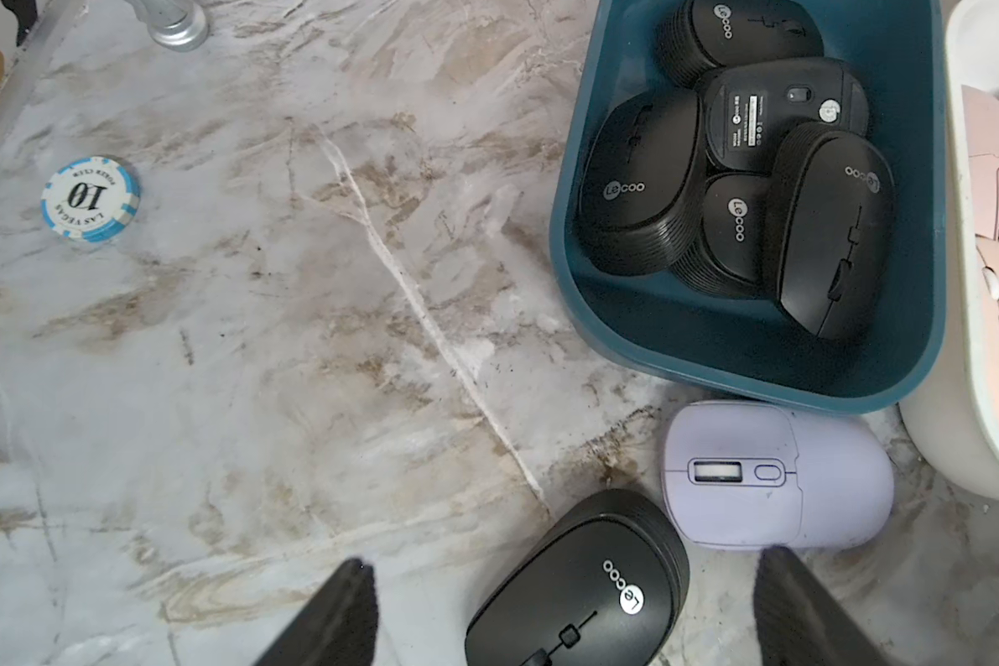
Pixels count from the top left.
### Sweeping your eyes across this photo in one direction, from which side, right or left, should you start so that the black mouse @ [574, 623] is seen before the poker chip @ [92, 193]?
right

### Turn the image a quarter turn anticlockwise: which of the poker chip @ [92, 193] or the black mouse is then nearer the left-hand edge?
the poker chip

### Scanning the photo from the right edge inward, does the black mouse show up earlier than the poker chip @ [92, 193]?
yes

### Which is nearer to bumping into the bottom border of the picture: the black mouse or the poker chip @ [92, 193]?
the black mouse

